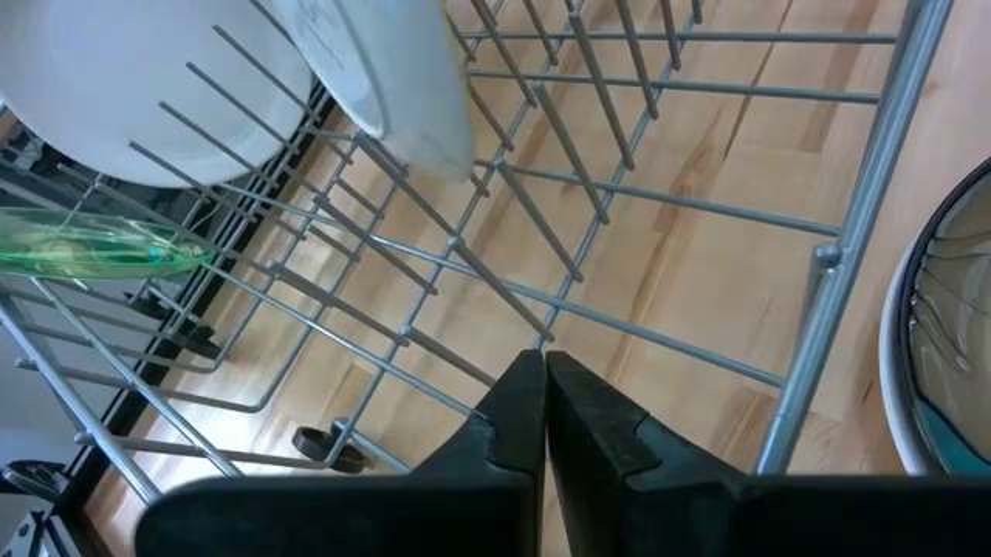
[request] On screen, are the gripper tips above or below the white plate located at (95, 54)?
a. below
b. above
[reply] a.
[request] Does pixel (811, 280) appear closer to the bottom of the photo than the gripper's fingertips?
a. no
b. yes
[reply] a.
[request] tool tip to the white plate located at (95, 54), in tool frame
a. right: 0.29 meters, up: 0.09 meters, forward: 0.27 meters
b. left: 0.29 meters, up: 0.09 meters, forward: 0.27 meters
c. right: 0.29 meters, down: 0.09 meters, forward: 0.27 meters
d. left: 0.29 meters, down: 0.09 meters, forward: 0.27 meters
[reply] b.
